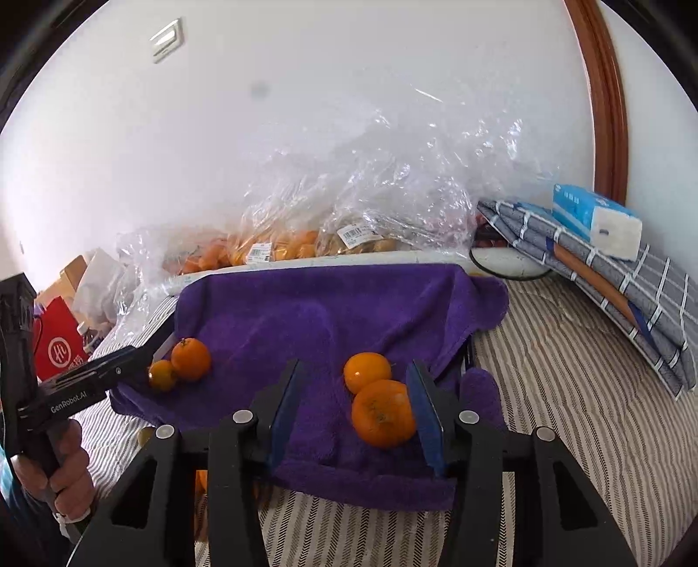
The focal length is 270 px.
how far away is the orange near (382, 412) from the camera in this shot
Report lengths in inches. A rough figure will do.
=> About 5 in
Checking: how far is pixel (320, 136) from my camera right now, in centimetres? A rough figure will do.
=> About 37 cm
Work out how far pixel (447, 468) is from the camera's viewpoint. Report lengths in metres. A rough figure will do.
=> About 0.06 m
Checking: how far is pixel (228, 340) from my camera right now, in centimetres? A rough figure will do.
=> About 27 cm
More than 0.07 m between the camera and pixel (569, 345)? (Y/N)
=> Y
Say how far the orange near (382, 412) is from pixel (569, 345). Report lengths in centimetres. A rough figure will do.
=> About 18 cm
